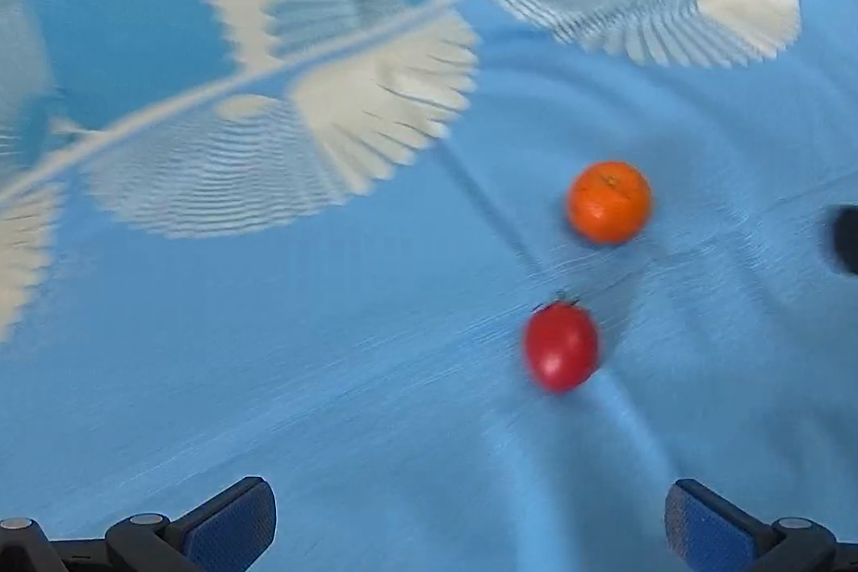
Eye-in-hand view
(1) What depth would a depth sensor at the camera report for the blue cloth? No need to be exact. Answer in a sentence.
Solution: In camera coordinates, the blue cloth has a depth of 244 mm.
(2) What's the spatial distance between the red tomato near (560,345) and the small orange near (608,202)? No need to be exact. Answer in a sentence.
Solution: The red tomato and the small orange are 73 mm apart.
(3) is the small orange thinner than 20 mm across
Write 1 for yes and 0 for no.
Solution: 0
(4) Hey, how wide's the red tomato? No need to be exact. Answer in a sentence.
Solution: The real-world width of the red tomato is close to 29 mm.
